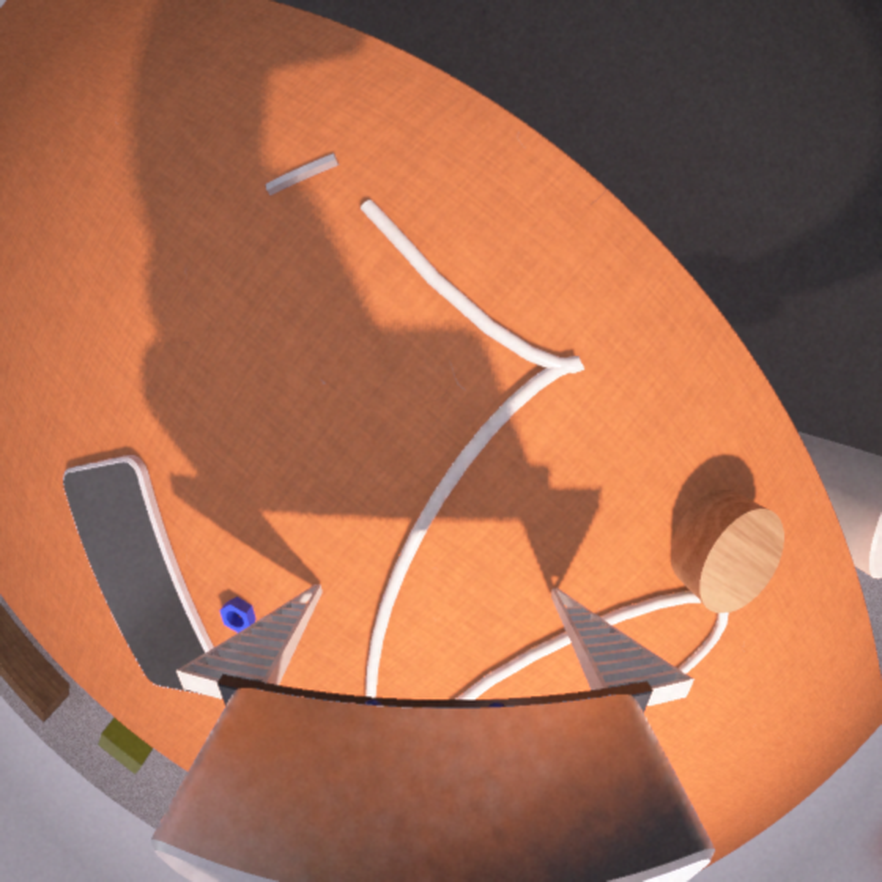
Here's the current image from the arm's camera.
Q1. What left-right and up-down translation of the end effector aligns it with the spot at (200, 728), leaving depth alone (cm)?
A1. left by 17.5, down by 14.5

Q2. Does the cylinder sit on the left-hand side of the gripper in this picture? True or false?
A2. False.

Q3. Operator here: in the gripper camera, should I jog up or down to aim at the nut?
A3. down

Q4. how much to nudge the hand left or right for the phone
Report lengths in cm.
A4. left by 16.4

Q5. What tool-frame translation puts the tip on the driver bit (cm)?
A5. left by 5.5, up by 18.4, back by 0.8

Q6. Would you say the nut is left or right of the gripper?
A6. left

